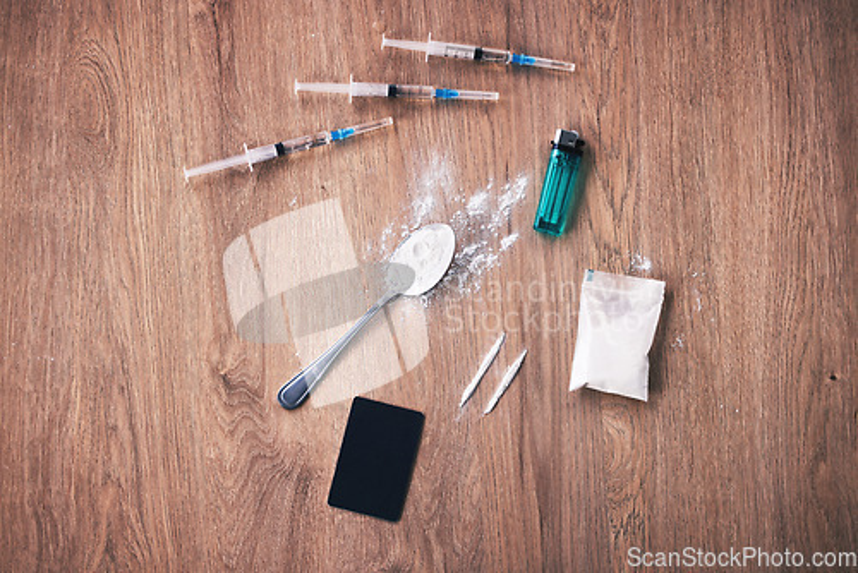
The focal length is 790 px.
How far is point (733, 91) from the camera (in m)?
0.62
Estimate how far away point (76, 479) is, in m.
0.60
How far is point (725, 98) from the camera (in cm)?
62.5
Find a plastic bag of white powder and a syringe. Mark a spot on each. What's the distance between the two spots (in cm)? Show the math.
Plastic bag of white powder: at (616, 333), depth ≈ 61.1 cm
Syringe: at (287, 148), depth ≈ 61.3 cm
Gap across the image ≈ 29.3 cm
Depth gap = 61.3 − 61.1 = 0.2 cm
Distance = √(gap across the image² + depth gap²) = √(29.3² + 0.2²) = 29.3 cm
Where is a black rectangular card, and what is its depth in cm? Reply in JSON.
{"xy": [376, 458], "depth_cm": 60.3}
